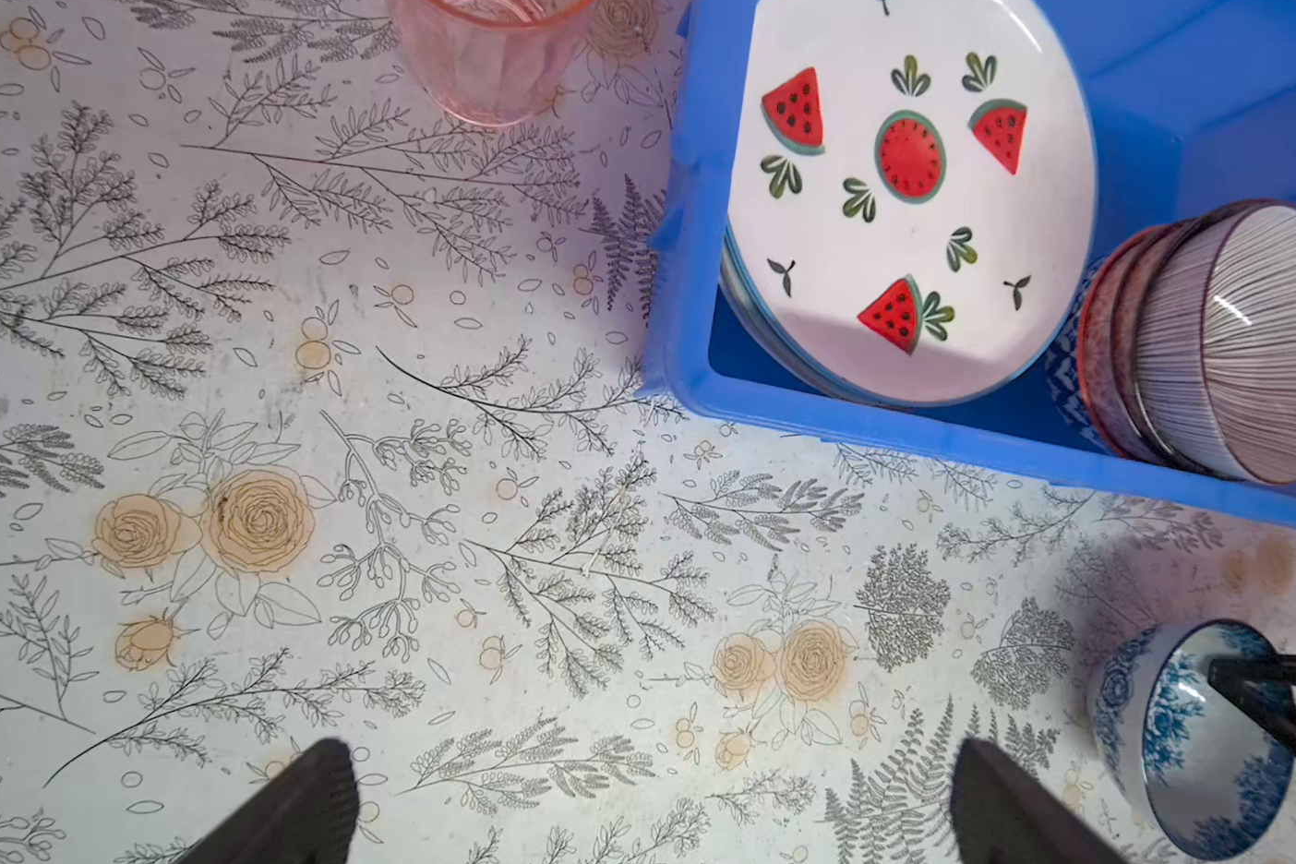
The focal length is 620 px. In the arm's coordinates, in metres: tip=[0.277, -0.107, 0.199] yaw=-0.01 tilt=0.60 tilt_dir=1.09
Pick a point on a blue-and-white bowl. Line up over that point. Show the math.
Blue-and-white bowl: at (1203, 772)
Where the gripper would land: (525, 569)
Gap right in the image ≈ 0.378 m
Gap up in the image ≈ -0.122 m
Image right, in the arm's axes = (cos(yaw), sin(yaw)) = (cos(-0.01), sin(-0.01)) = (1.000, -0.010)
Image up, in the arm's axes = (-sin(yaw), cos(yaw)) = (0.010, 1.000)
Move = gap right × image right + gap up × image up = 0.378 × (1.000, -0.010) + (-0.122) × (0.010, 1.000) = (0.377, -0.126) m
Target = tip + move = (0.277, -0.107) + (0.377, -0.126) = (0.654, -0.233) m
Distance to move = √(0.377² + (-0.126)²) = 0.397 m
Lined up before the move (within 0.02 m)? 0.397 ≥ 0.02, so no
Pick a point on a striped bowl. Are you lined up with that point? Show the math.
Striped bowl: at (1252, 330)
Where the gripper would land: (525, 569)
Gap right in the image ≈ 0.346 m
Gap up in the image ≈ 0.104 m
Image right, in the arm's axes = (cos(yaw), sin(yaw)) = (cos(-0.01), sin(-0.01)) = (1.000, -0.010)
Image up, in the arm's axes = (-sin(yaw), cos(yaw)) = (0.010, 1.000)
Move = gap right × image right + gap up × image up = 0.346 × (1.000, -0.010) + 0.104 × (0.010, 1.000) = (0.347, 0.101) m
Target = tip + move = (0.277, -0.107) + (0.347, 0.101) = (0.624, -0.006) m
Distance to move = √(0.347² + 0.101²) = 0.361 m
Lined up (within 0.02 m)? 0.361 ≥ 0.02, so no
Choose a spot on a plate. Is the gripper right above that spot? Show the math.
Plate: at (914, 168)
Where the gripper would land: (525, 569)
Gap right in the image ≈ 0.179 m
Gap up in the image ≈ 0.177 m
Image right, in the arm's axes = (cos(yaw), sin(yaw)) = (cos(-0.01), sin(-0.01)) = (1.000, -0.010)
Image up, in the arm's axes = (-sin(yaw), cos(yaw)) = (0.010, 1.000)
Move = gap right × image right + gap up × image up = 0.179 × (1.000, -0.010) + 0.177 × (0.010, 1.000) = (0.181, 0.175) m
Target = tip + move = (0.277, -0.107) + (0.181, 0.175) = (0.458, 0.068) m
Distance to move = √(0.181² + 0.175²) = 0.252 m
Lined up (within 0.02 m)? 0.252 ≥ 0.02, so no
